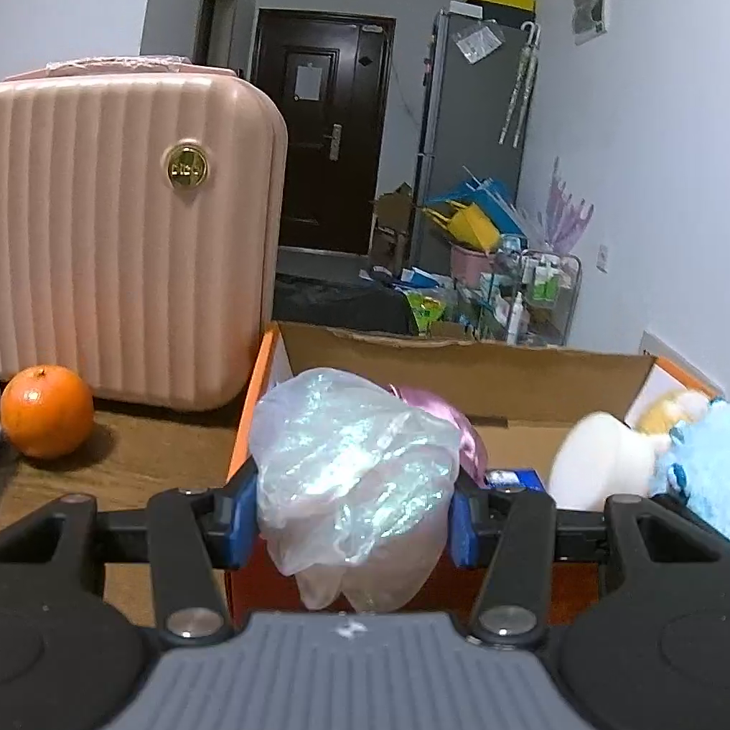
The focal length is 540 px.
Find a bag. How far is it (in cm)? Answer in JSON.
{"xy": [357, 471], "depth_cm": 11.7}
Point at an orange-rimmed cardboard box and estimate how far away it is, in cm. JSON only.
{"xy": [521, 398], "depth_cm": 40.6}
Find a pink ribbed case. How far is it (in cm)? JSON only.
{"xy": [54, 242], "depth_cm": 31.0}
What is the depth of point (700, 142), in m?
1.10
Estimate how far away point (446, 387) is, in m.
0.40
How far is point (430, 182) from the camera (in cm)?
274.2
